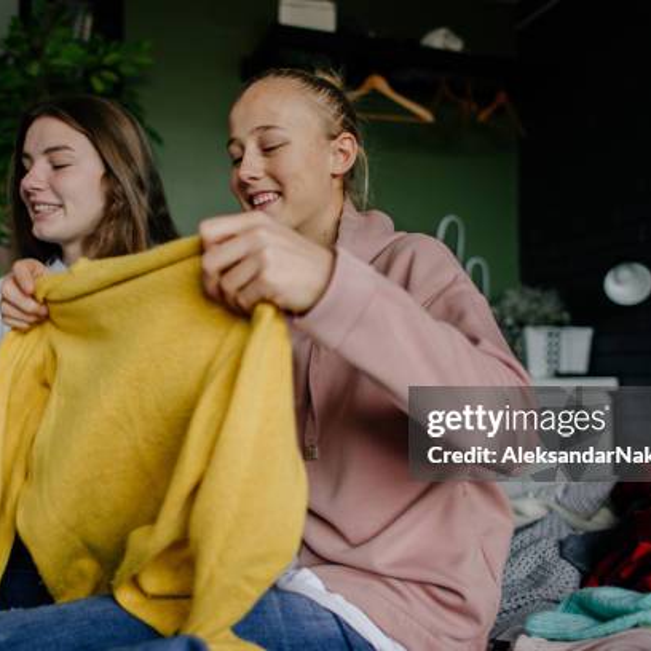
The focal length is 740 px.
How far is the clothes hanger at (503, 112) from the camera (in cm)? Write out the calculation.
Opposite edges: (475, 114), (523, 129)
Real span ≈ 23.7 cm
Apparent span = √((523 - 475)² + (129 - 114)²) = 50 px
Distance = focal length · real span / apparent span = 740 · 23.7 / 50 = 350.8 cm
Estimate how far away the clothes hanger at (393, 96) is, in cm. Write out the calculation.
Opposite edges: (367, 76), (432, 123)
Real span ≈ 34.5 cm
Apparent span = √((432 - 367)² + (123 - 76)²) = 80 px
Distance = focal length · real span / apparent span = 740 · 34.5 / 80 = 319.1 cm
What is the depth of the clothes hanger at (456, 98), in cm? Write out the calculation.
Opposite edges: (433, 107), (481, 108)
Real span ≈ 22.2 cm
Apparent span = √((481 - 433)² + (108 - 107)²) = 48 px
Distance = focal length · real span / apparent span = 740 · 22.2 / 48 = 342.2 cm
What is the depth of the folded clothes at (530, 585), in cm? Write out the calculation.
Opposite edges: (538, 520), (513, 639)
Real span ≈ 28.8 cm
Apparent span = √((538 - 513)² + (639 - 520)²) = 122 px
Distance = focal length · real span / apparent span = 740 · 28.8 / 122 = 174.7 cm
